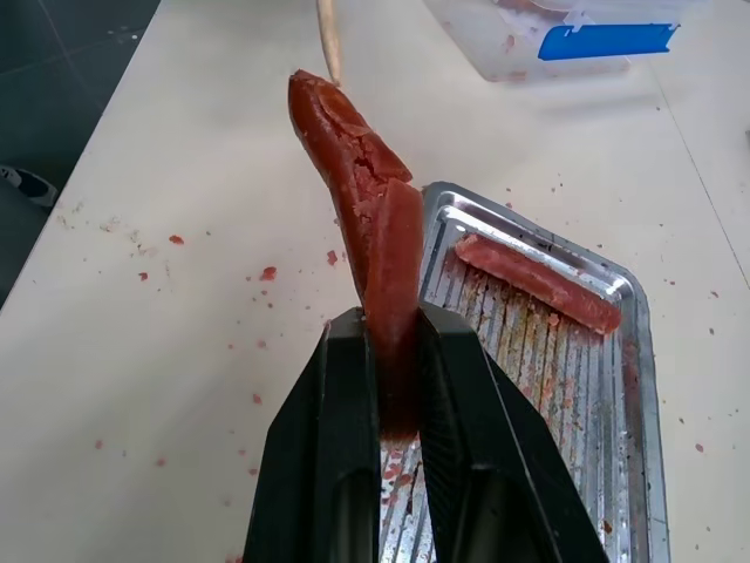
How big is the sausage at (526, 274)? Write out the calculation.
Physical size ≈ 9.3 cm
Endpoints: (461, 240), (619, 324)
Size in the image = √((619 - 461)² + (324 - 240)²) = 179 px
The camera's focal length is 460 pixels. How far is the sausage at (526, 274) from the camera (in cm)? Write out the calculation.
Depth = focal length · physical size / size in the image = 460 · 9.3 / 179 = 23.9 cm
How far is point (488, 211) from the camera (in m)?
0.248
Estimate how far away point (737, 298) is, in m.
0.292
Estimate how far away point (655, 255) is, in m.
0.288
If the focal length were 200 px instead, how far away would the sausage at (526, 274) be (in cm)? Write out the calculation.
Depth = focal length · physical size / size in the image = 200 · 9.3 / 179 = 10.4 cm
